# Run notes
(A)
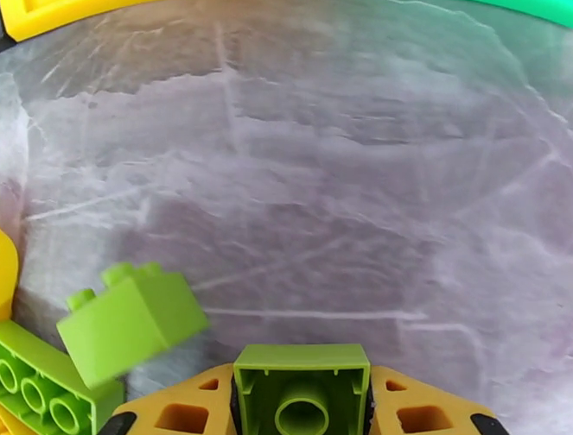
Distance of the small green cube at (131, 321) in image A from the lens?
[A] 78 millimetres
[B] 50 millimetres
[A]
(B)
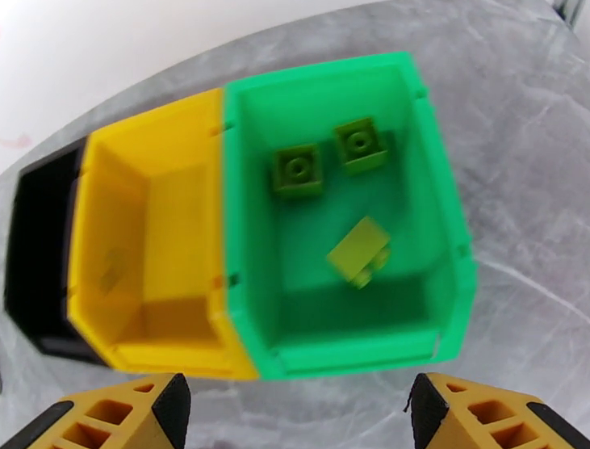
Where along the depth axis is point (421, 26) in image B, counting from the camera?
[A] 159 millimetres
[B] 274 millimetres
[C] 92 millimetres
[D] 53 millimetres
[B]
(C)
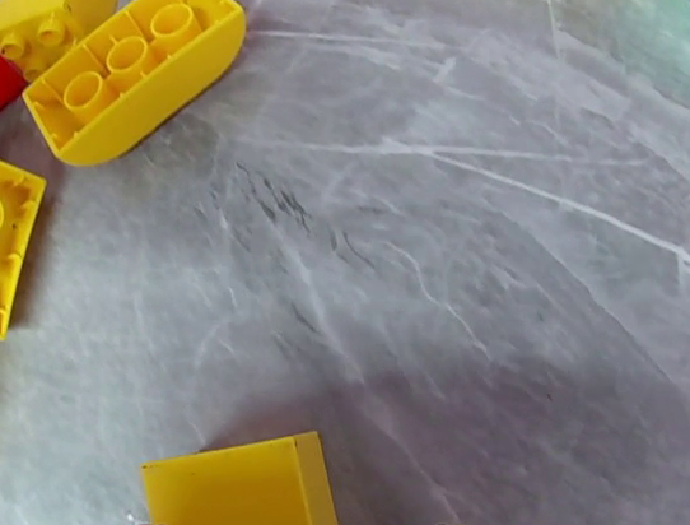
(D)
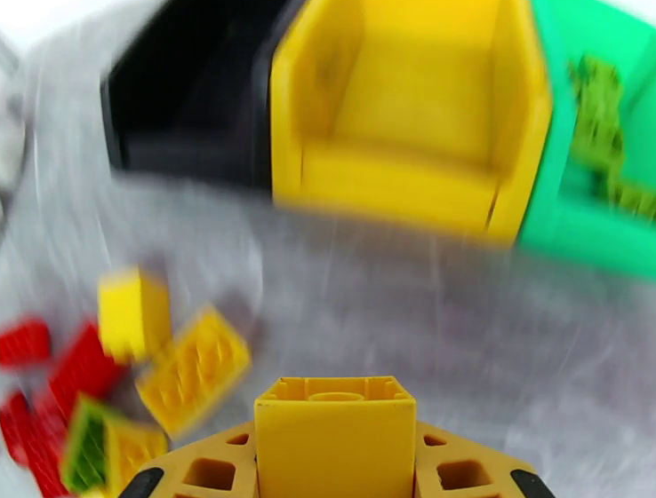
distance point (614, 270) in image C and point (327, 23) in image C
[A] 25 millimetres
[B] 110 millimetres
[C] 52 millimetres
[B]
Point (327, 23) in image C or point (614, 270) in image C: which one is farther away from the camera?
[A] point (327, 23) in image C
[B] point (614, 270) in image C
[A]
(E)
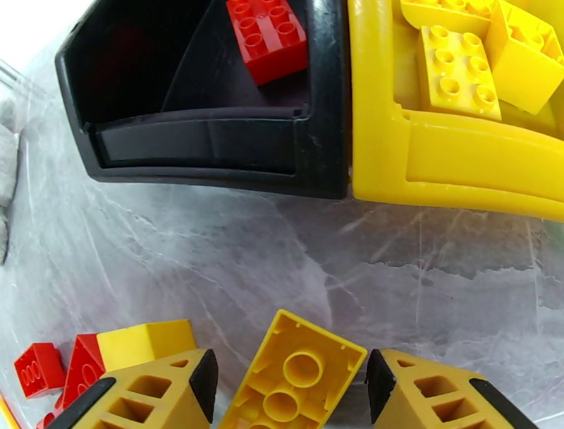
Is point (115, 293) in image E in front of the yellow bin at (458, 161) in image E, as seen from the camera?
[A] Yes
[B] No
[B]
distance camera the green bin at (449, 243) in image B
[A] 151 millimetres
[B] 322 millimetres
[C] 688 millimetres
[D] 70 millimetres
[A]
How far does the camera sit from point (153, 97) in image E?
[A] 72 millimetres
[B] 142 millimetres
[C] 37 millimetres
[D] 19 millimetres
[B]
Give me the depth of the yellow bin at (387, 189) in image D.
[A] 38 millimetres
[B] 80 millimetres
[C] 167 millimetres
[C]
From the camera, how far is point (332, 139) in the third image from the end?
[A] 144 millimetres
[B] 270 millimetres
[A]
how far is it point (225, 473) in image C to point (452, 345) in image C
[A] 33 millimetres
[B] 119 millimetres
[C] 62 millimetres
[C]
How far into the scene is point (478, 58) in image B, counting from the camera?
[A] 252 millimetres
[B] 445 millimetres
[A]
